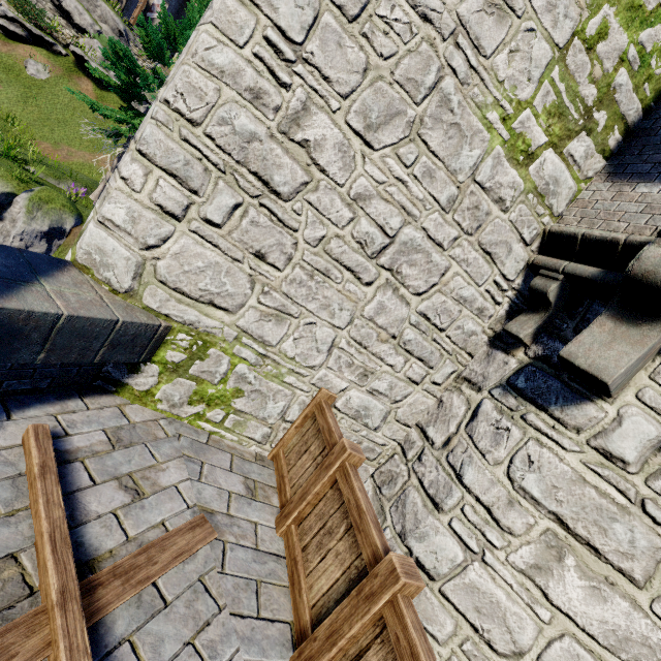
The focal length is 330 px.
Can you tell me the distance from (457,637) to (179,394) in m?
4.07

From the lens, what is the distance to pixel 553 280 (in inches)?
153

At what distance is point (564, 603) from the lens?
10.8 ft

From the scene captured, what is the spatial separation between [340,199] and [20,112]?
24.4 metres

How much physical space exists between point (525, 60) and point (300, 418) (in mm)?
4598

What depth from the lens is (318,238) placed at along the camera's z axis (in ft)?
11.4

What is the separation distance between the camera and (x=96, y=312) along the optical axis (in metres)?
2.78

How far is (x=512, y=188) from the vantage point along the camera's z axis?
3.81 meters

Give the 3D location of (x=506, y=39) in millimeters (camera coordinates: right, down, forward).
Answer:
(1703, -2811, 3195)

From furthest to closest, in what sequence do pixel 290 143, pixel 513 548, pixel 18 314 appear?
pixel 513 548 → pixel 290 143 → pixel 18 314

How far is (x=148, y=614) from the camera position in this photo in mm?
2189

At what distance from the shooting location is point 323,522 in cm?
314

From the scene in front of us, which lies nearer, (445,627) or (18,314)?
(18,314)

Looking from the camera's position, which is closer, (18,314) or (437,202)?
(18,314)

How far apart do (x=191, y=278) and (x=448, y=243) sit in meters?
2.88

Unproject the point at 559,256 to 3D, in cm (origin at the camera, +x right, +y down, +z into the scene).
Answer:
(274, -89, 396)

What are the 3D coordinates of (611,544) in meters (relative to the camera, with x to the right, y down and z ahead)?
(2.72, 2.07, 3.19)

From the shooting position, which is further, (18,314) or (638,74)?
(638,74)

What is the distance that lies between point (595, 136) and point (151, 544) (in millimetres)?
6016

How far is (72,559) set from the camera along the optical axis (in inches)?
81.3

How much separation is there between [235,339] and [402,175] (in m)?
2.50

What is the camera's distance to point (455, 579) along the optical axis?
3652 mm

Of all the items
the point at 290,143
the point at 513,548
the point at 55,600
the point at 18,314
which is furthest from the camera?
the point at 513,548
